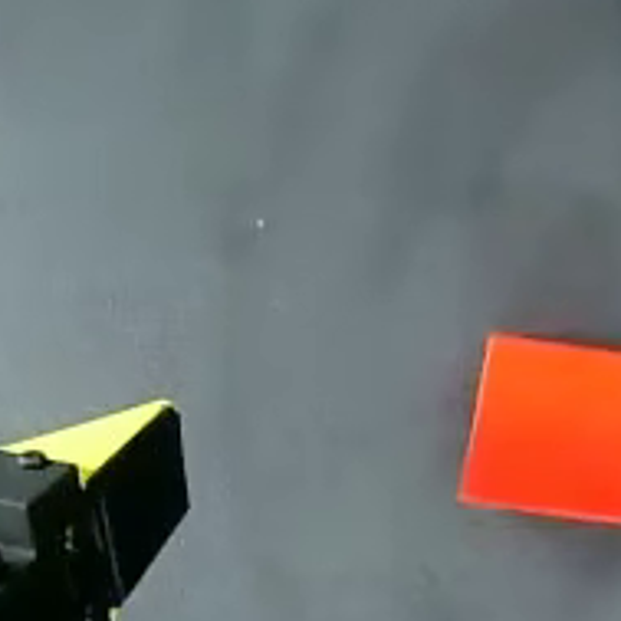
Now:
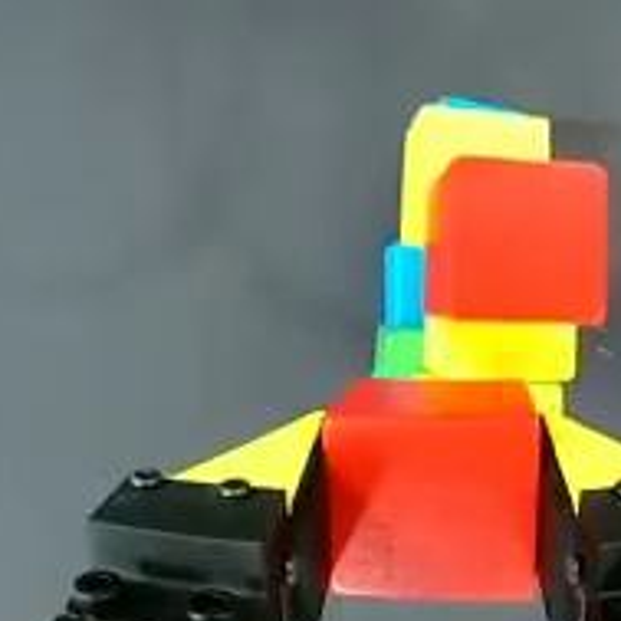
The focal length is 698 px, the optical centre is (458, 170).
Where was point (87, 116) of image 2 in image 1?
[442, 327]
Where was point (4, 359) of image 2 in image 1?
out of view
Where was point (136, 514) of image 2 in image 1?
on the gripper
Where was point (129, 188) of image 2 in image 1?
hidden
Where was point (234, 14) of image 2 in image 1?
out of view
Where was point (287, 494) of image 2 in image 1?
on the gripper
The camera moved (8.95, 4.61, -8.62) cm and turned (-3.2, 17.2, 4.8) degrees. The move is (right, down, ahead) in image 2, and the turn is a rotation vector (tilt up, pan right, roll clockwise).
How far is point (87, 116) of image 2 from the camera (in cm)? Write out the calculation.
Match in image 1: (442, 327)
Lens distortion: too large to triangulate
Estimated depth ≈ 22.4 cm
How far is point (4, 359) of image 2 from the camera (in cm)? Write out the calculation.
Match in image 1: out of view, so can't triangulate
Estimated depth ≈ 20.2 cm
